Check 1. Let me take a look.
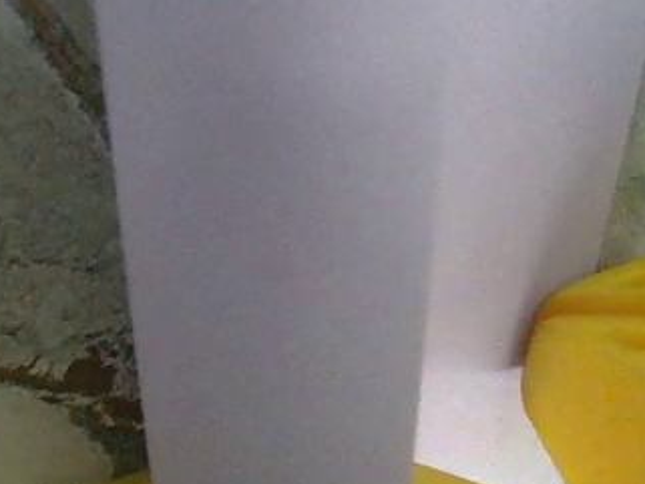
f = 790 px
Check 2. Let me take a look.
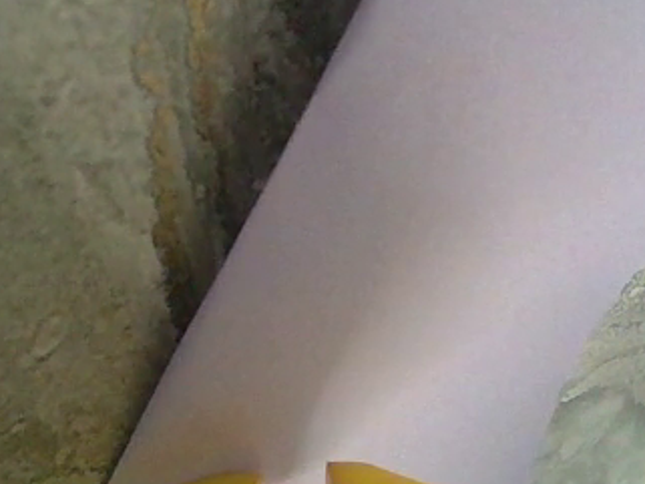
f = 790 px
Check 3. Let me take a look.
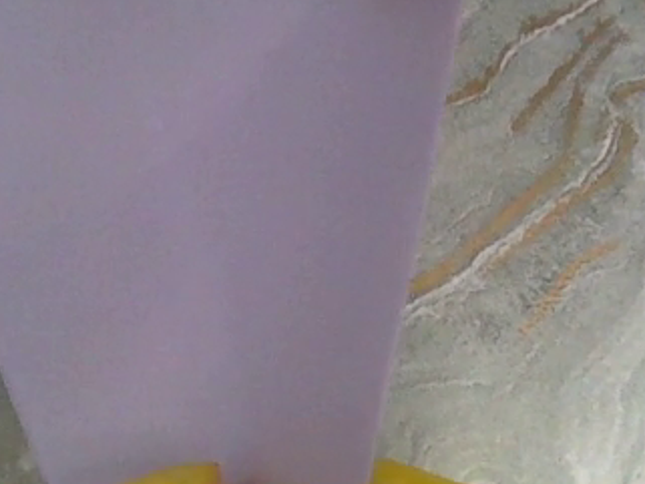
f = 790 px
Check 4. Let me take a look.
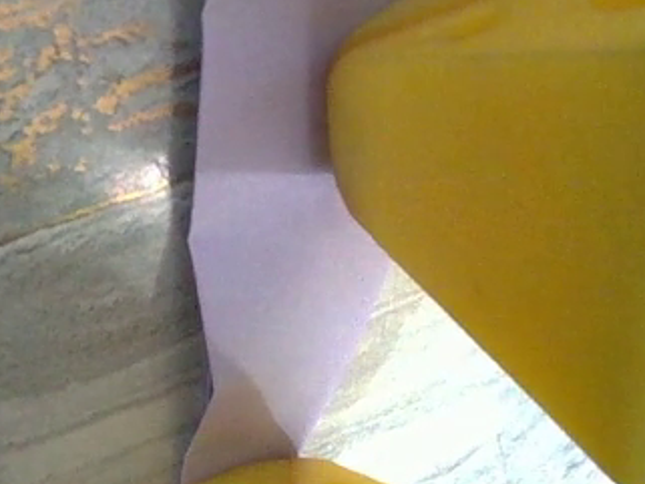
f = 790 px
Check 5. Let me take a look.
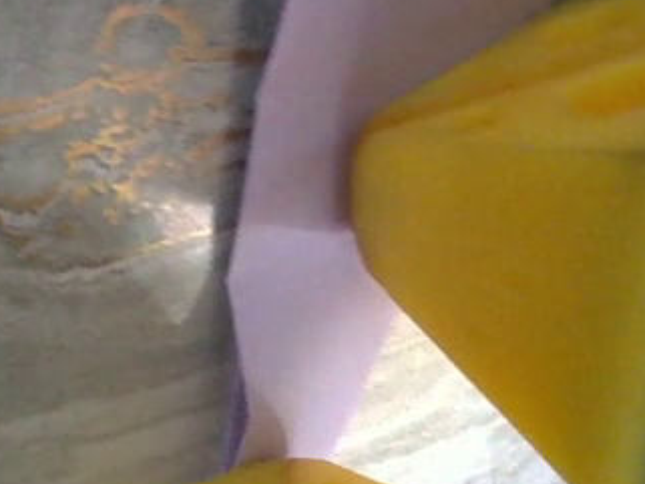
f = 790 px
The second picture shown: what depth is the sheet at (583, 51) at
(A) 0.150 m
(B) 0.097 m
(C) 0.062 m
B
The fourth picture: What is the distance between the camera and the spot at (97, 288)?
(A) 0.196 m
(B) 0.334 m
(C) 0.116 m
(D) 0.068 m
D
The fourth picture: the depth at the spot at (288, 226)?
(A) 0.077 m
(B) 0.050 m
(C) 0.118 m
A
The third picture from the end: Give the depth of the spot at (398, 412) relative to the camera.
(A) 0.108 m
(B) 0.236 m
A
